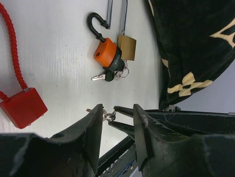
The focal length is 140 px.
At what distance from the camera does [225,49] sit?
0.38 metres

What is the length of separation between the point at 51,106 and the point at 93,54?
0.10 metres

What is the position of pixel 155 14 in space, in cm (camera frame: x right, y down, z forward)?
(8.1, -16.7, 32.1)

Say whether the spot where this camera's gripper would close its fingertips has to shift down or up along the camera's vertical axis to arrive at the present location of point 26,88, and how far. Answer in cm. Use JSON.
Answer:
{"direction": "up", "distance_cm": 1.9}

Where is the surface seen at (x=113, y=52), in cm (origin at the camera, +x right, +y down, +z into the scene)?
(-1.2, -6.0, 24.0)

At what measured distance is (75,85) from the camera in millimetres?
216

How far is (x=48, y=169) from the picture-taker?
0.140 feet

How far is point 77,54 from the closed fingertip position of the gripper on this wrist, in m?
0.11

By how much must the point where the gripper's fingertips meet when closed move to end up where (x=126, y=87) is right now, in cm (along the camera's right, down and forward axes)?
(1.8, -2.2, 19.3)

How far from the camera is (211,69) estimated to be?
1.384 feet

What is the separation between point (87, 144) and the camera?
0.253 feet

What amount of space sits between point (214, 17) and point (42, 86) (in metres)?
0.36

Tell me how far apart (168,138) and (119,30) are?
254 mm

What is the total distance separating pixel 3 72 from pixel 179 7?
0.33 metres

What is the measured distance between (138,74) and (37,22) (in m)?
0.27

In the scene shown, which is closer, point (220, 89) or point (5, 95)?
point (5, 95)

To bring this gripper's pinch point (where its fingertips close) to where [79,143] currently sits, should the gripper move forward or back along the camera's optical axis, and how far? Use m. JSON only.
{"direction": "back", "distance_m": 0.087}

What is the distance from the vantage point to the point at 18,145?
3.2 centimetres

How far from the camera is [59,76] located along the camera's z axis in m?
0.19

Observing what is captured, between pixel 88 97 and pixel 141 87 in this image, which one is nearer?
pixel 88 97

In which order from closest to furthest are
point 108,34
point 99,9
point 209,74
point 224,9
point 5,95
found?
point 5,95 → point 99,9 → point 108,34 → point 224,9 → point 209,74

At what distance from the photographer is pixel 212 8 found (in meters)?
0.29

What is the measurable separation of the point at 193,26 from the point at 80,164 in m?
0.37

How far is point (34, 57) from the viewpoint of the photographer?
159mm

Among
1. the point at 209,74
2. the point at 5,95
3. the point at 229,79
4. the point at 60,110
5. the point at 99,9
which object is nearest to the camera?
the point at 5,95

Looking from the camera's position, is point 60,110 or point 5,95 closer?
point 5,95

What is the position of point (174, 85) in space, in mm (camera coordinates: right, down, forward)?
(184, -8, 476)
